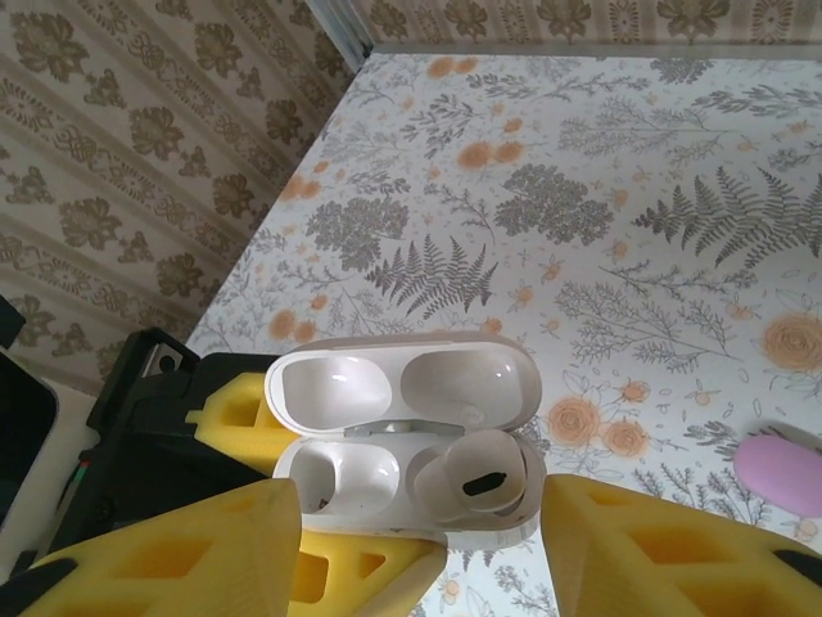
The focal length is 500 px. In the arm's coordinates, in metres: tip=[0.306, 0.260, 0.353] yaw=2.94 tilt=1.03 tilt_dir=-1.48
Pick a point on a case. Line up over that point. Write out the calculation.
Case: pixel (405, 450)
Where the gripper would land: (434, 503)
Error right in the image ~ -0.008 m
Error up in the image ~ 0.012 m
Image right, in the arm's axes = (cos(yaw), sin(yaw)) = (cos(2.94), sin(2.94)) = (-0.980, 0.200)
Image up, in the arm's axes = (-sin(yaw), cos(yaw)) = (-0.200, -0.980)
Move = error right * image right + error up * image up = -0.008 * (-0.980, 0.200) + 0.012 * (-0.200, -0.980) = (0.005, -0.013) m
Target = tip + move = (0.306, 0.260) + (0.005, -0.013) = (0.311, 0.247) m
Distance to move = sqrt(0.005**2 + (-0.013)**2) = 0.014 m
Already lined up (within 0.02 m)? 0.014 < 0.02, so yes
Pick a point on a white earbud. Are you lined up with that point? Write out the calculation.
White earbud: pixel (472, 482)
Where the gripper would land: (434, 503)
Error right in the image ~ 0.007 m
Error up in the image ~ 0.004 m
Image right, in the arm's axes = (cos(yaw), sin(yaw)) = (cos(2.94), sin(2.94)) = (-0.980, 0.200)
Image up, in the arm's axes = (-sin(yaw), cos(yaw)) = (-0.200, -0.980)
Move = error right * image right + error up * image up = 0.007 * (-0.980, 0.200) + 0.004 * (-0.200, -0.980) = (-0.008, -0.003) m
Target = tip + move = (0.306, 0.260) + (-0.008, -0.003) = (0.298, 0.257) m
Distance to move = sqrt((-0.008)**2 + (-0.003)**2) = 0.009 m
Lined up (within 0.02 m)? 0.009 < 0.02, so yes
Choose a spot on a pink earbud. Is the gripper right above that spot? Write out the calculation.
Pink earbud: pixel (786, 469)
Where the gripper would land: (434, 503)
Error right in the image ~ 0.112 m
Error up in the image ~ 0.050 m
Image right, in the arm's axes = (cos(yaw), sin(yaw)) = (cos(2.94), sin(2.94)) = (-0.980, 0.200)
Image up, in the arm's axes = (-sin(yaw), cos(yaw)) = (-0.200, -0.980)
Move = error right * image right + error up * image up = 0.112 * (-0.980, 0.200) + 0.050 * (-0.200, -0.980) = (-0.120, -0.027) m
Target = tip + move = (0.306, 0.260) + (-0.120, -0.027) = (0.186, 0.233) m
Distance to move = sqrt((-0.120)**2 + (-0.027)**2) = 0.123 m
Lined up (within 0.02 m)? 0.123 >= 0.02, so no
